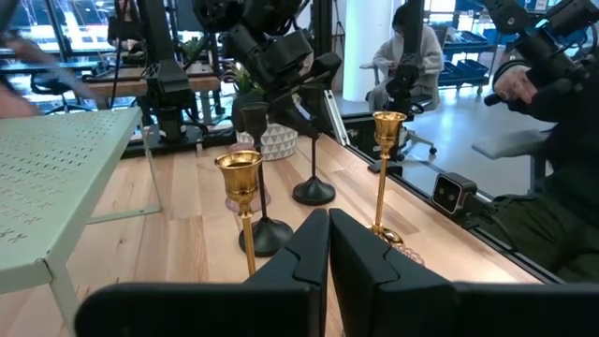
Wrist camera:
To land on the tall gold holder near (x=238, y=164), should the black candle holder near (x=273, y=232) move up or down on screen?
up
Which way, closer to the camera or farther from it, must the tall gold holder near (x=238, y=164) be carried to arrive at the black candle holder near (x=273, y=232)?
farther
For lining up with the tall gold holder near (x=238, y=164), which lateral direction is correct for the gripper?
left
